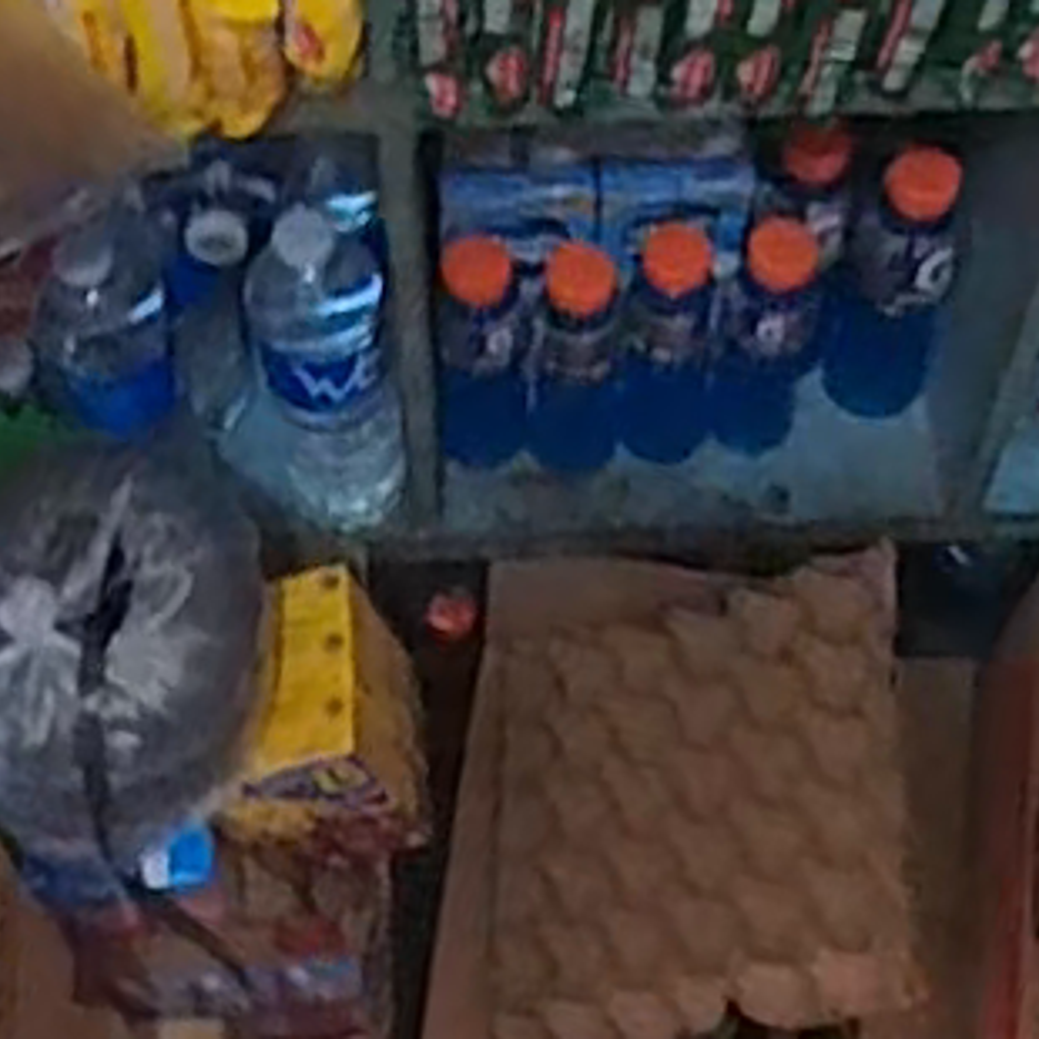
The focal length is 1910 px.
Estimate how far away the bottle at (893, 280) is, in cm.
114.8
